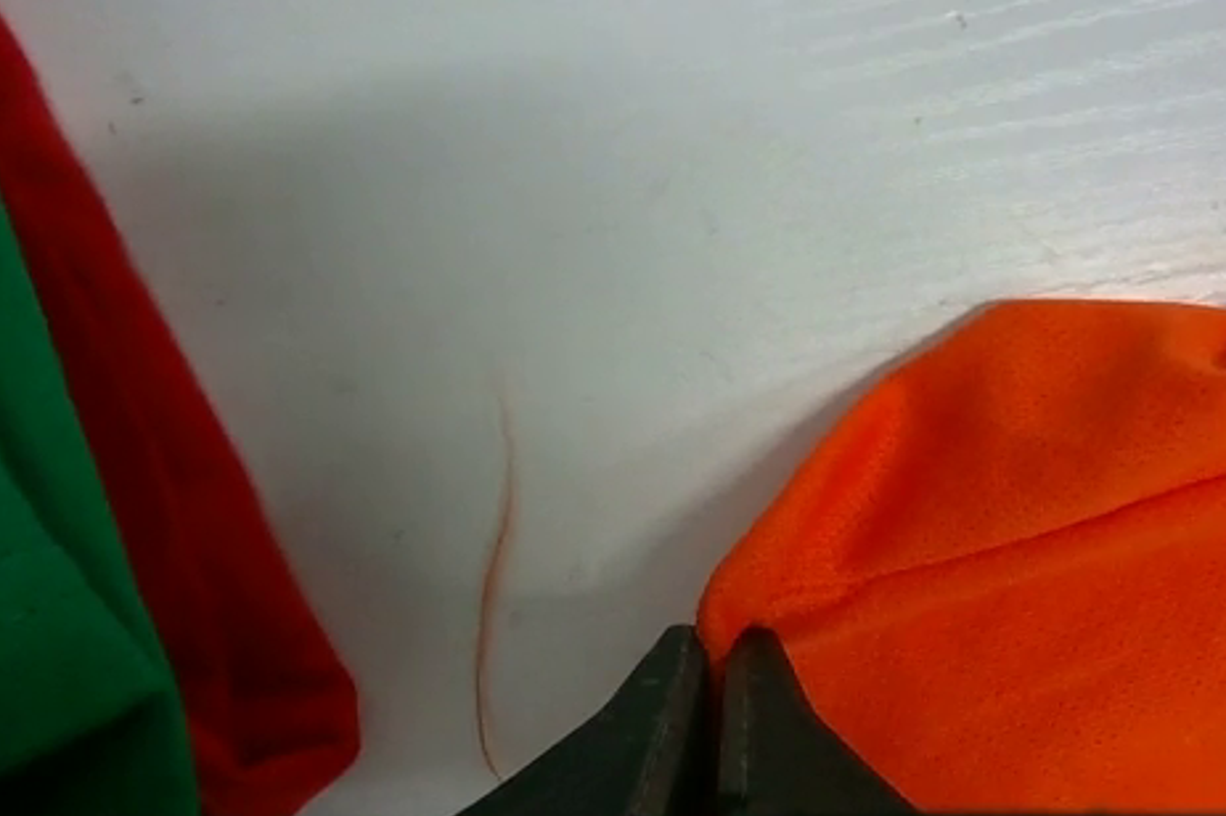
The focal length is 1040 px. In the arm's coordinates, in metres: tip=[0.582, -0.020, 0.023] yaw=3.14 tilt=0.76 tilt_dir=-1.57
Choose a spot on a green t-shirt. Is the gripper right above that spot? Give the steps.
Green t-shirt: pixel (14, 602)
Spot straight below the gripper: (720, 642)
Error right in the image ≈ -0.064 m
Error up in the image ≈ 0.017 m
Image right, in the arm's axes = (cos(yaw), sin(yaw)) = (cos(3.14), sin(3.14)) = (-1.000, 0.002)
Image up, in the arm's axes = (-sin(yaw), cos(yaw)) = (-0.002, -1.000)
Move = error right × image right + error up × image up = -0.064 × (-1.000, 0.002) + 0.017 × (-0.002, -1.000) = (0.064, -0.017) m
Goal = tip + move = (0.582, -0.020) + (0.064, -0.017) = (0.646, -0.037) m
Length of the move = √(0.064² + (-0.017)²) = 0.066 m
Lined up (within 0.02 m)? 0.066 ≥ 0.02, so no
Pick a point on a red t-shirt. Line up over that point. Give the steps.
Red t-shirt: pixel (197, 547)
Spot straight below the gripper: (720, 642)
Error right in the image ≈ -0.074 m
Error up in the image ≈ 0.016 m
Image right, in the arm's axes = (cos(yaw), sin(yaw)) = (cos(3.14), sin(3.14)) = (-1.000, 0.002)
Image up, in the arm's axes = (-sin(yaw), cos(yaw)) = (-0.002, -1.000)
Move = error right × image right + error up × image up = -0.074 × (-1.000, 0.002) + 0.016 × (-0.002, -1.000) = (0.074, -0.016) m
Goal = tip + move = (0.582, -0.020) + (0.074, -0.016) = (0.656, -0.036) m
Length of the move = √(0.074² + (-0.016)²) = 0.076 m
Lined up to begin with (within 0.02 m)? 0.076 ≥ 0.02, so no
